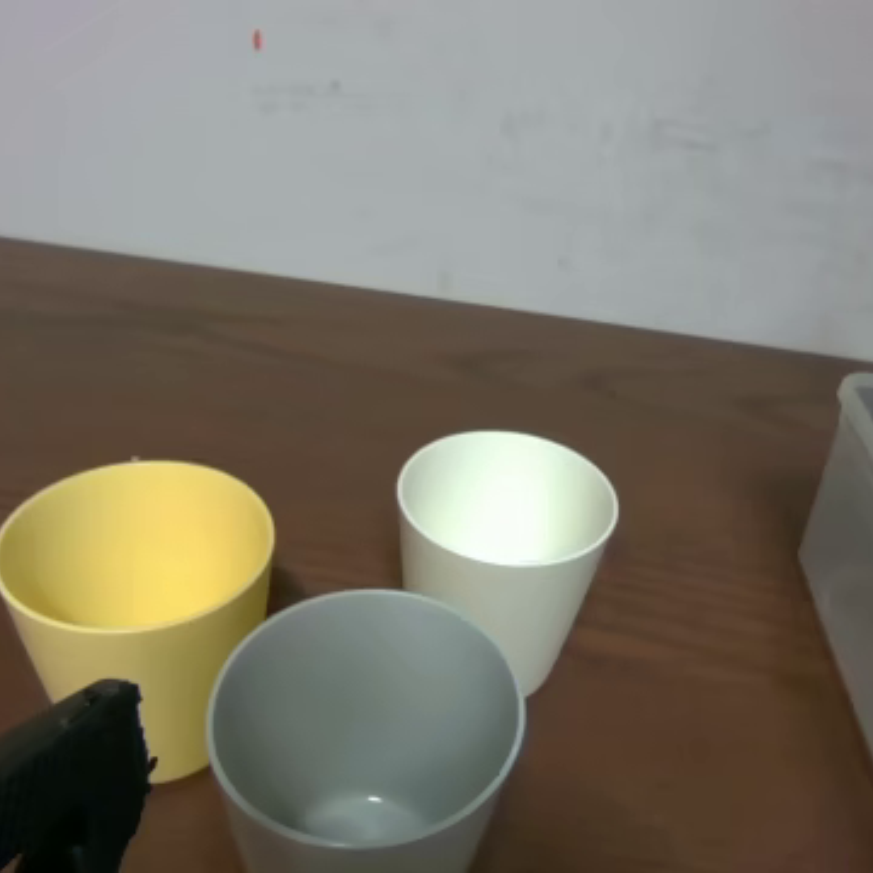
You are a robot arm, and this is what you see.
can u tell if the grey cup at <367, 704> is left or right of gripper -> left
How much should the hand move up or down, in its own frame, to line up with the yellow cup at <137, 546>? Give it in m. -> down: 0.079 meters
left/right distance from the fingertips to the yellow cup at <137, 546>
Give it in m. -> left: 0.126 meters
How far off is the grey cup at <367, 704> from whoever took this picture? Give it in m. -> 0.240 meters
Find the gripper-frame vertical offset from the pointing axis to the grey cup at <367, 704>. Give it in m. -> down: 0.106 meters
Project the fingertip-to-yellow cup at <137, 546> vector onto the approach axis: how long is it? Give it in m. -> 0.154 meters
